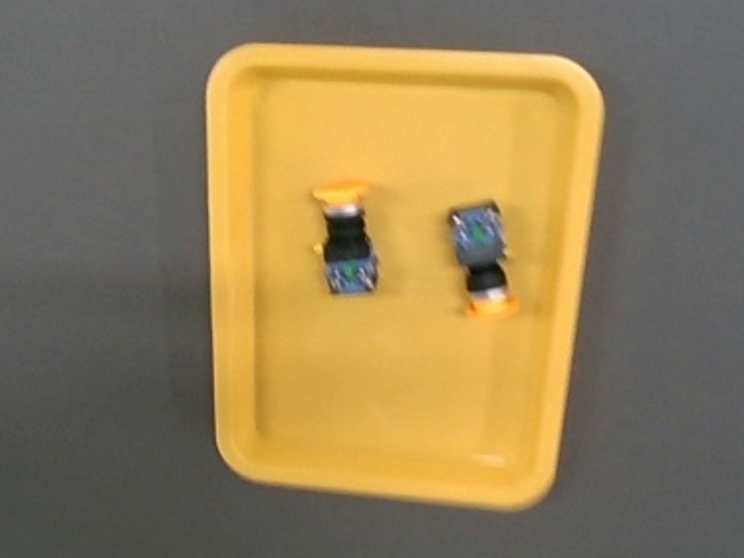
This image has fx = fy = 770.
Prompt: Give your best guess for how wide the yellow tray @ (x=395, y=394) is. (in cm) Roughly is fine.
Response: ~27 cm

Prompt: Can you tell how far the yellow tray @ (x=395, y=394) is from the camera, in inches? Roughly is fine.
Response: ~24 in

